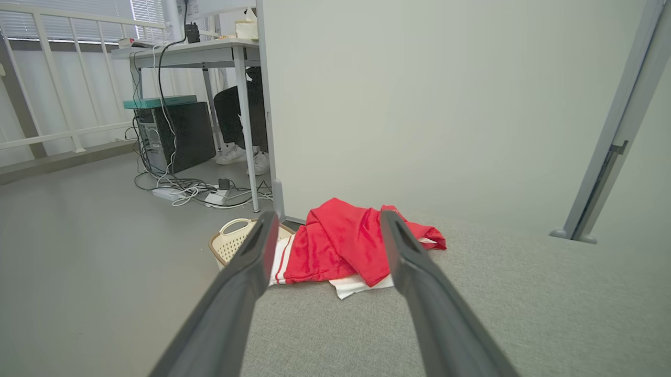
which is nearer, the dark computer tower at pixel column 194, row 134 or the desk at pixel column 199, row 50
It's the desk.
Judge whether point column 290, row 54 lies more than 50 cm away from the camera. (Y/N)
Y
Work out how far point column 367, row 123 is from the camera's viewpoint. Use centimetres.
Roughly 83.3 cm from the viewpoint.
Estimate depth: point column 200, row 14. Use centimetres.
That's 123.6 cm.
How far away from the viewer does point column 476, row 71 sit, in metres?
It's roughly 0.662 m from the lens.
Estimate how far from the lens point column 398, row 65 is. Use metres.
That's 0.732 m.
